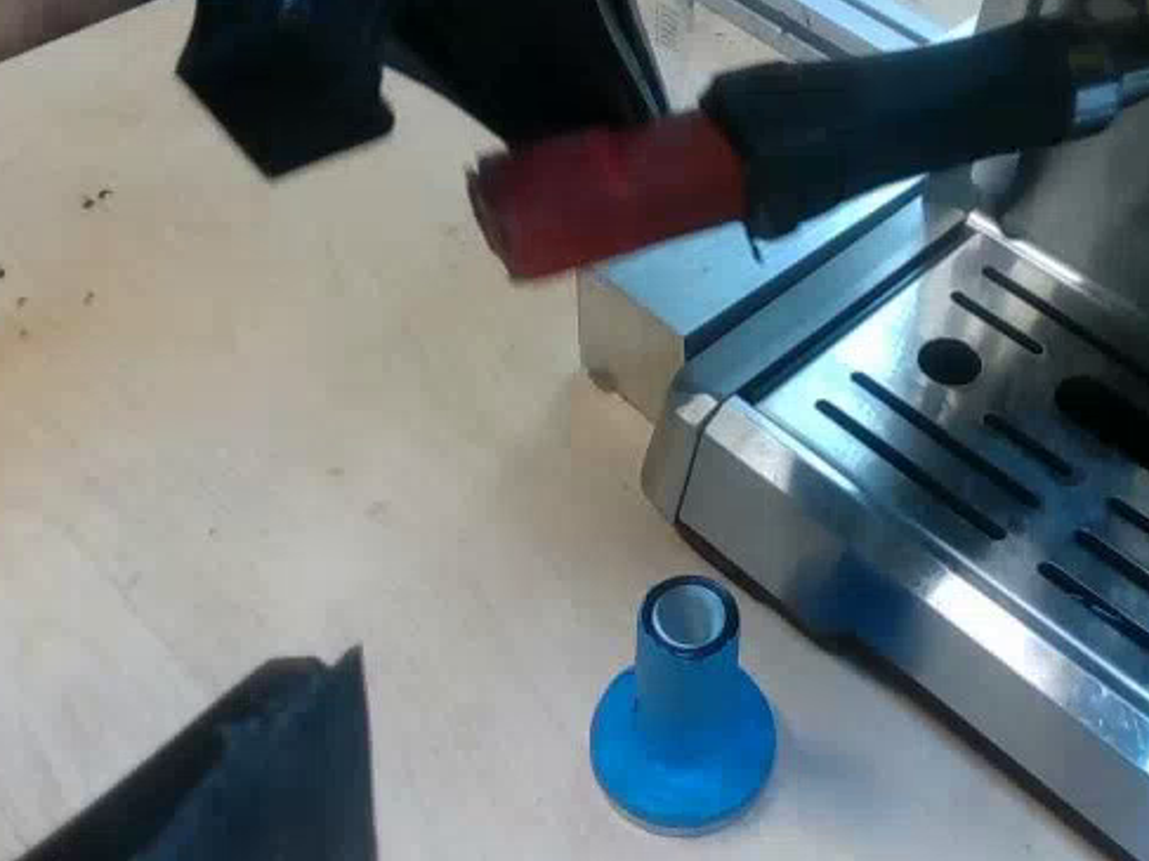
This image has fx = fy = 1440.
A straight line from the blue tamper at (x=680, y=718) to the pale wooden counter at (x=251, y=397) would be 21 cm long.
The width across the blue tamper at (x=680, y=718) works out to 5 cm.
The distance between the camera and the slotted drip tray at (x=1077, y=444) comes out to 41 cm.
